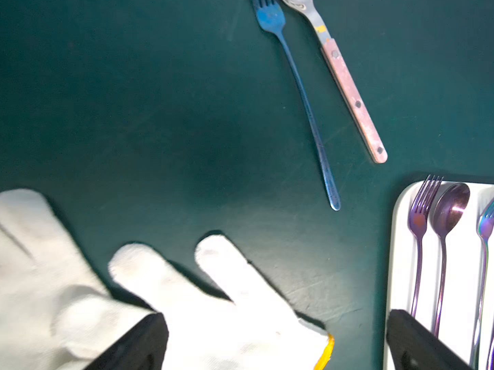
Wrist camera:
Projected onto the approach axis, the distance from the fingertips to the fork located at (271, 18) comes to 7 in.
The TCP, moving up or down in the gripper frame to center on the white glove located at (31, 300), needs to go 2 in down.
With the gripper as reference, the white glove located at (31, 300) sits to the left.
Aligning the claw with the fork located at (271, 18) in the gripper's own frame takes 0 in left and 5 in up.
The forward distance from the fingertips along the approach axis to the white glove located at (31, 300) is 2 in.
